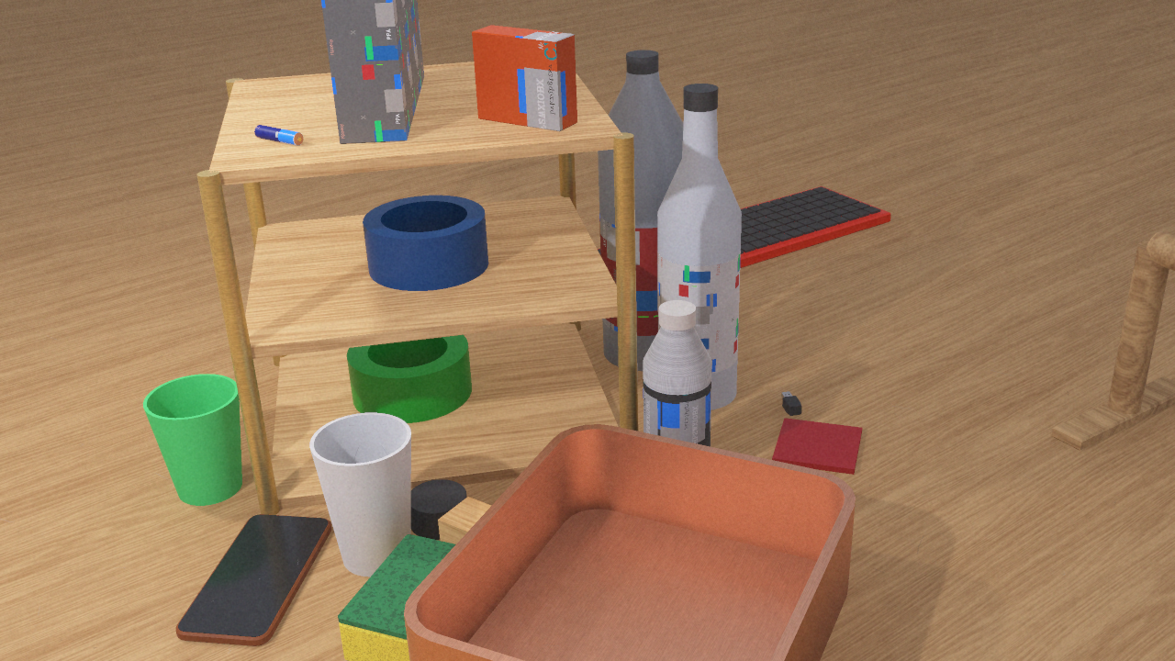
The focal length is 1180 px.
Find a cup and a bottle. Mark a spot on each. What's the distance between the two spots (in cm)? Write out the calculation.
Cup: pixel (198, 439), depth: about 97.2 cm
Bottle: pixel (703, 240), depth: about 104.6 cm
Difference across the image: about 45.4 cm
Depth difference = 104.6 - 97.2 = 7.4 cm
Total distance = sqrt(difference across the image^2 + depth difference^2) = sqrt(45.4^2 + 7.4^2) = 46.0 cm
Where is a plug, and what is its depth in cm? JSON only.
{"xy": [790, 404], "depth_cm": 110.8}
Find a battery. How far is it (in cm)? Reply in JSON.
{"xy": [278, 135], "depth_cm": 92.0}
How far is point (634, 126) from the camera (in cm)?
109.6
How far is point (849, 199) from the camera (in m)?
1.568
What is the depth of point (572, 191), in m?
1.211
